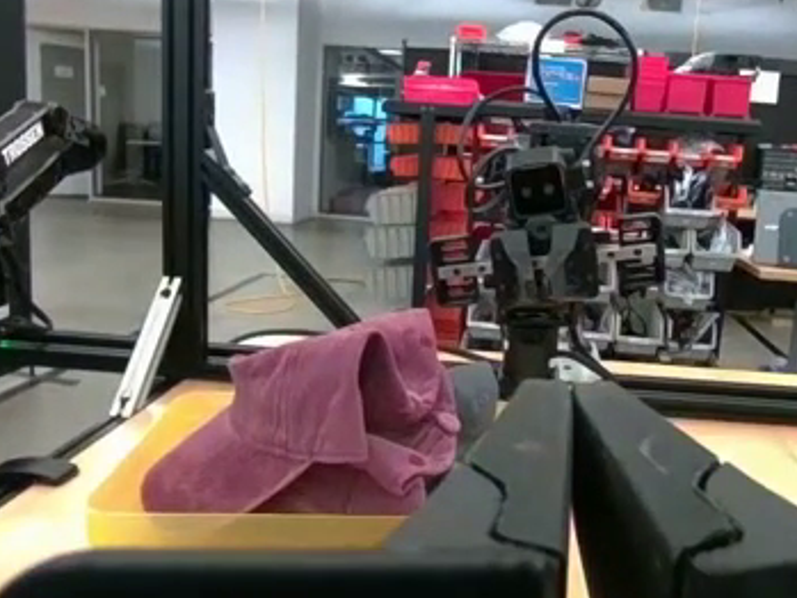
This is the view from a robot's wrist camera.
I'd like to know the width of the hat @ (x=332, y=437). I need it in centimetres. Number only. 8.8
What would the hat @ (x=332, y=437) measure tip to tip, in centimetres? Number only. 17.3
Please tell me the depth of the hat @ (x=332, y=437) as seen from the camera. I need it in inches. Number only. 14.7
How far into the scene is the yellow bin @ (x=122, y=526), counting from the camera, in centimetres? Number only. 37.7
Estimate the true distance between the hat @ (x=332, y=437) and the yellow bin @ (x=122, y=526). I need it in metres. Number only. 0.119
